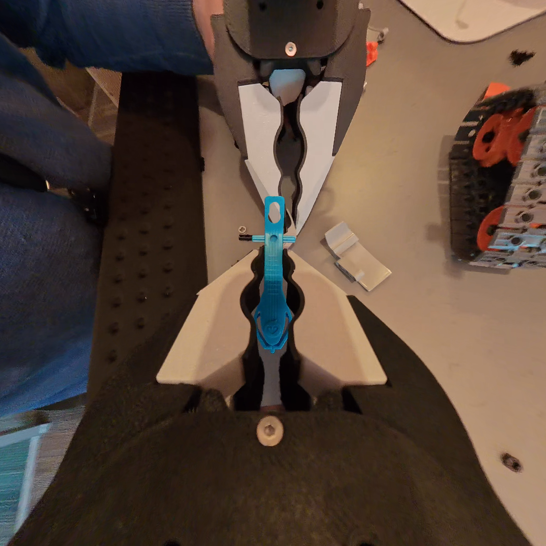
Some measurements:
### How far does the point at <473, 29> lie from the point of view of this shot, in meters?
About 0.238 meters from the camera.

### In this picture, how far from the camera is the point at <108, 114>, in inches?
It's roughly 78.7 inches from the lens.

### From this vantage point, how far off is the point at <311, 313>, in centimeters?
The point at <311, 313> sits about 8.6 centimeters away.

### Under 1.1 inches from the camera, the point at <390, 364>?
no

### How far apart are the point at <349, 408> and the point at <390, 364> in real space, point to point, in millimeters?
Just about 18 millimeters.

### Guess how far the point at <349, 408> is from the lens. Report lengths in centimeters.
Close to 6.1 centimeters.

